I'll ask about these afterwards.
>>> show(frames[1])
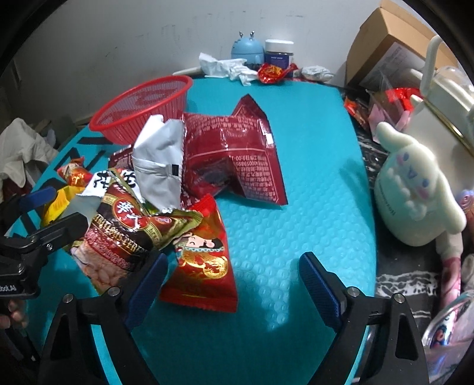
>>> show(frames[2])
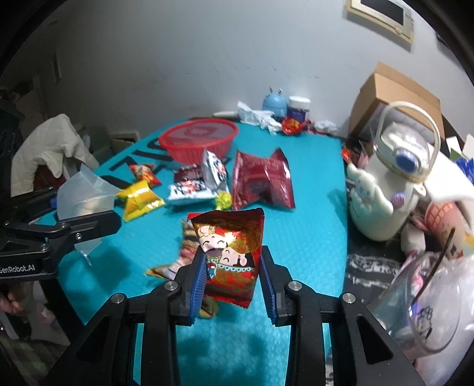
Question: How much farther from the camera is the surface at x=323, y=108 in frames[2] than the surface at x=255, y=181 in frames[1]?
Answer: 362 mm

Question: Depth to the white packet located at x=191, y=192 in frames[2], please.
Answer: 272 mm

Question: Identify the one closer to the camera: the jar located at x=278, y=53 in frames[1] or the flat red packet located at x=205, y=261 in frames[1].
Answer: The flat red packet

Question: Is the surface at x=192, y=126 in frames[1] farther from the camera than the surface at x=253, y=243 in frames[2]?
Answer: Yes

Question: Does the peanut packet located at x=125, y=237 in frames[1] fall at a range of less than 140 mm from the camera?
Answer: Yes

